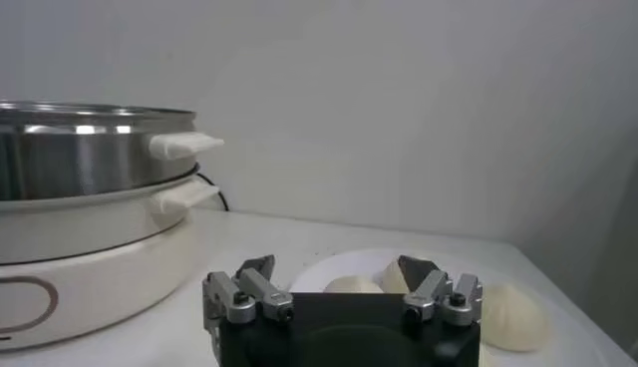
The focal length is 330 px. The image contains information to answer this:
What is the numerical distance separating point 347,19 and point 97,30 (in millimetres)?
529

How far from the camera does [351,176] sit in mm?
658

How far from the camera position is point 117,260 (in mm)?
313

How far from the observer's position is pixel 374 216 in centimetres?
66.6

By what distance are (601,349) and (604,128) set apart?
392 millimetres

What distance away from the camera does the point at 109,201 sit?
11.79 inches

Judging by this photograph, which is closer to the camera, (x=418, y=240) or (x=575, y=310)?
(x=575, y=310)

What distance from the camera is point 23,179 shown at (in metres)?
0.254

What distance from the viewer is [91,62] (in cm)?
70.0

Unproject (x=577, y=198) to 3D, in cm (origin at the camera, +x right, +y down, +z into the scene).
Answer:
(46.4, 2.6, 58.8)

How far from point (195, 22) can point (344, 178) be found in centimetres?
43.0

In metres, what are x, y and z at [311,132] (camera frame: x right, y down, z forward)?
(-0.022, -0.105, 0.655)

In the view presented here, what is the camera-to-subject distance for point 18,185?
25.4cm

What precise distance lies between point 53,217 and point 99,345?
0.141m

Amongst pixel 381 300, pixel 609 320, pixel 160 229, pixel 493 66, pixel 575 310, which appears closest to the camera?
pixel 381 300

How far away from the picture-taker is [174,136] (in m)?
0.336

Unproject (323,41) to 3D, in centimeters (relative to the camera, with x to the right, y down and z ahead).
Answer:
(0.1, -27.1, 61.5)

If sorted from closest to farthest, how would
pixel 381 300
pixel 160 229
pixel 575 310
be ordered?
pixel 381 300, pixel 160 229, pixel 575 310

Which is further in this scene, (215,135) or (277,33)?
(215,135)

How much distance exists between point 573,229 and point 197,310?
65.5 centimetres

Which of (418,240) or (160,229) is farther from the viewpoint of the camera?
(418,240)

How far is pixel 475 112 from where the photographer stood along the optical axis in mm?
590

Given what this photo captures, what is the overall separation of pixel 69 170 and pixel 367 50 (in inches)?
19.87
